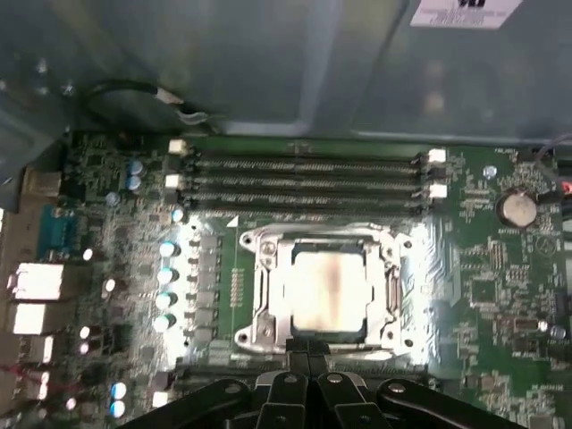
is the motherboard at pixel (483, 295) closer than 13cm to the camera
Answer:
No
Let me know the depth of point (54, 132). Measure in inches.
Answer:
7in
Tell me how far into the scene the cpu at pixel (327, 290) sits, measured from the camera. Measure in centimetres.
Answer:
20cm
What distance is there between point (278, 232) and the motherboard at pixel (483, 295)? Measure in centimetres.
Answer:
13cm
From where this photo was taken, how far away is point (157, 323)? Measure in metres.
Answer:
0.20m
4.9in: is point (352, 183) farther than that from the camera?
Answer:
Yes
